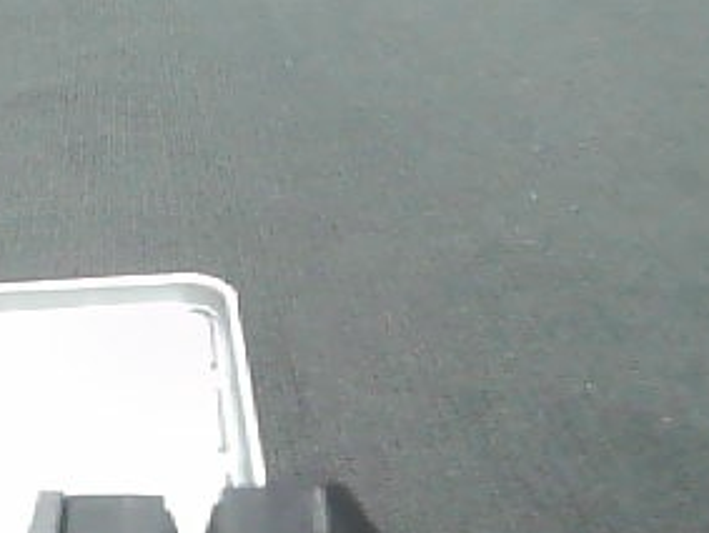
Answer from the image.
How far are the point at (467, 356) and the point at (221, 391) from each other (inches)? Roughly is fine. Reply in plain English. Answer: The real-world distance between the point at (467, 356) and the point at (221, 391) is approximately 3 inches.
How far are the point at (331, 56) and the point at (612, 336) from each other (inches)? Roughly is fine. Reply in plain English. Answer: The real-world distance between the point at (331, 56) and the point at (612, 336) is approximately 11 inches.
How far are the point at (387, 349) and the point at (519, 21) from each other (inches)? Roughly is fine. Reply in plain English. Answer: The real-world distance between the point at (387, 349) and the point at (519, 21) is approximately 14 inches.
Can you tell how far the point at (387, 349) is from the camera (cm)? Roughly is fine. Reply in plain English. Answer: From where the picture was taken, the point at (387, 349) is about 40 centimeters away.
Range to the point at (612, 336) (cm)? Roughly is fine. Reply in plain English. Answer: The point at (612, 336) lies at roughly 41 centimeters from the camera.
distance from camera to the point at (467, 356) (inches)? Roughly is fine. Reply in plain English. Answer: The point at (467, 356) lies at roughly 16 inches from the camera.
